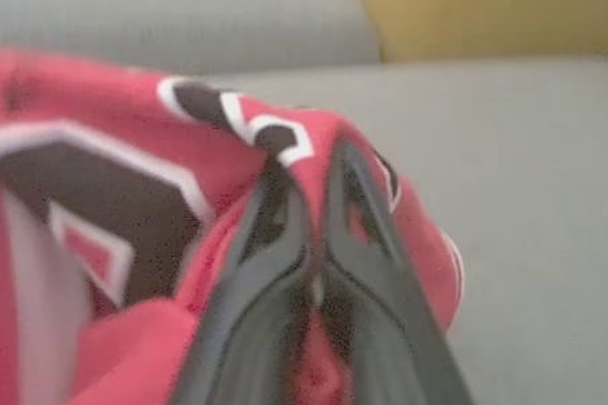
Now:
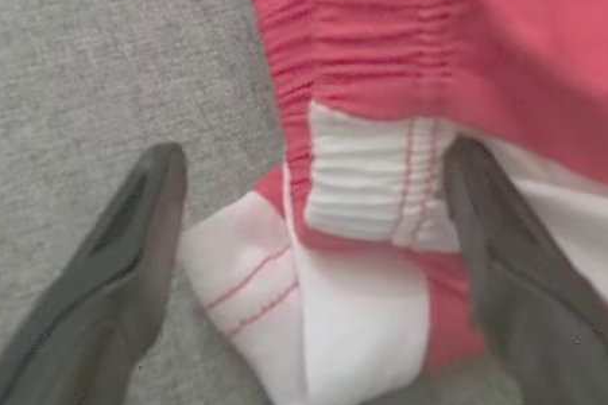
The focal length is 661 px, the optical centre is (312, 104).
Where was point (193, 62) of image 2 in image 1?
out of view
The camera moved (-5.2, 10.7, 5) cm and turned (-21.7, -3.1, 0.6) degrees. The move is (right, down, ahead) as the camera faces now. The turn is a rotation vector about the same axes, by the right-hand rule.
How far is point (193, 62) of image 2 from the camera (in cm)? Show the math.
In image 1: out of view, so can't triangulate
Estimated depth ~ 13.6 cm
